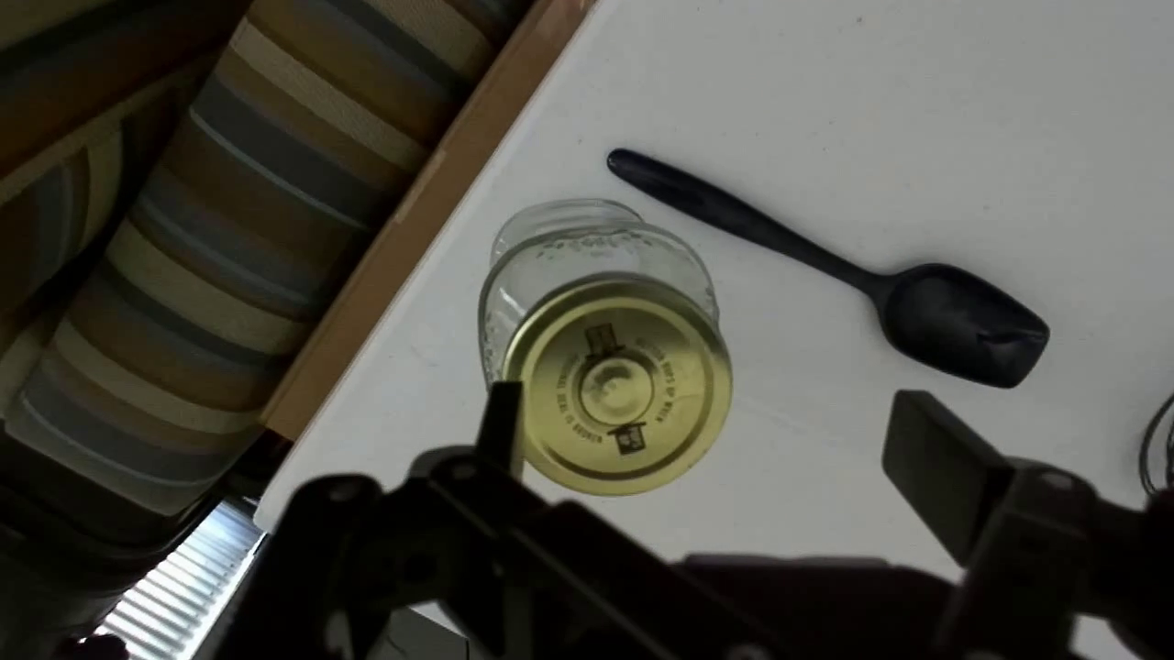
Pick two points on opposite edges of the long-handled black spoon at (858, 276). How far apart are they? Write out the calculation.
True span ~ 24.7 cm
Edges: (607, 159), (1036, 360)
Span in pixels = sqrt((1036 - 607)**2 + (360 - 159)**2) = 474 px
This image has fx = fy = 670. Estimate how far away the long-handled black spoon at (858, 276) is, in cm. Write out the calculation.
Depth = focal length * true span / span in pixels = 670 * 24.7 / 474 = 34.9 cm
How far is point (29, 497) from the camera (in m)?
0.579
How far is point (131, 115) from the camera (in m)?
0.376
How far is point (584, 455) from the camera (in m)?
0.187
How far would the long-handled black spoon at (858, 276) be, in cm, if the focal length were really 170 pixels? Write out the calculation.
Depth = focal length * true span / span in pixels = 170 * 24.7 / 474 = 8.9 cm
